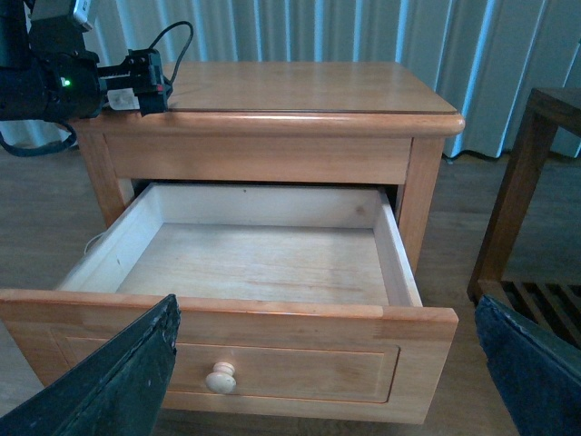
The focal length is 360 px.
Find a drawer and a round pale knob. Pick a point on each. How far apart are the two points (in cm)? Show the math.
Drawer: at (264, 259), depth ≈ 49.2 cm
Round pale knob: at (220, 376), depth ≈ 29.5 cm
Difference across the image ≈ 7.9 cm
Depth difference = 49.2 - 29.5 = 19.7 cm
Distance = sqrt(difference across the image^2 + depth difference^2) = sqrt(7.9^2 + 19.7^2) = 21.2 cm
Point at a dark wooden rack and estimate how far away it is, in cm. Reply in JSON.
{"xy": [513, 201], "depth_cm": 68.9}
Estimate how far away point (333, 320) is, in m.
0.272
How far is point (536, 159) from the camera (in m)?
0.640
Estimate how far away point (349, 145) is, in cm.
42.0
